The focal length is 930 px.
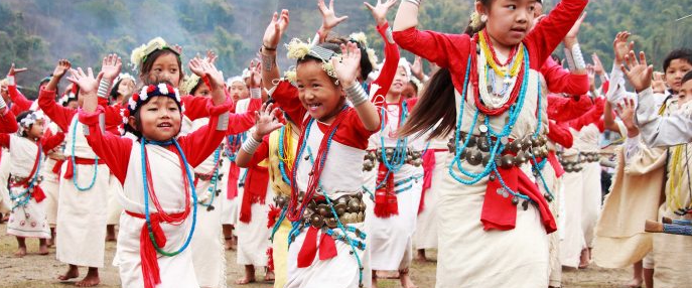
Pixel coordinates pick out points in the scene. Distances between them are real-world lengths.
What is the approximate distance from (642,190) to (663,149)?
1.27ft

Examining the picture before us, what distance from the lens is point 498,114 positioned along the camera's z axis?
491 cm

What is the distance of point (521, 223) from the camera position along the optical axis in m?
4.86

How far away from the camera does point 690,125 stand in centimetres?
597

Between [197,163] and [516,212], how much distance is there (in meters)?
2.20

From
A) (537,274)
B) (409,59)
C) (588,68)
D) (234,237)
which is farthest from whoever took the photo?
(409,59)

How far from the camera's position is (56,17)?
24688mm

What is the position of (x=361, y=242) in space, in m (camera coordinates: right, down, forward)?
(0.09, 0.58, 5.48)

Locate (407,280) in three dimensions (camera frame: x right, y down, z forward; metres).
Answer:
(0.60, 1.34, 9.15)

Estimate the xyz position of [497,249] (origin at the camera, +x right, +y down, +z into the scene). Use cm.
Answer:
(78, 54, 482)

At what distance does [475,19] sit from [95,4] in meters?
21.6

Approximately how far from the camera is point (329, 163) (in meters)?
5.45

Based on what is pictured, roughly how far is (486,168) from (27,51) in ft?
65.9

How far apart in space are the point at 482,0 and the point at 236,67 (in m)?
21.0

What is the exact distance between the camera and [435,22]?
25218 mm

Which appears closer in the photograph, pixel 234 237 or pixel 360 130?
pixel 360 130

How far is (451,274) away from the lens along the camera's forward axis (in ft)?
16.2

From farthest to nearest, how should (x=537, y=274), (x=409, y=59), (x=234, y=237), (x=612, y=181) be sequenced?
(x=409, y=59) > (x=234, y=237) > (x=612, y=181) > (x=537, y=274)

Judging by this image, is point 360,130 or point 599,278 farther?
point 599,278

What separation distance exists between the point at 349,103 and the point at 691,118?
87.9 inches

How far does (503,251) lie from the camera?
480cm

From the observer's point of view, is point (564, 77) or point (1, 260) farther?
point (1, 260)

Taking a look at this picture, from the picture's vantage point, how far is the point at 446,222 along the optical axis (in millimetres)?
5049
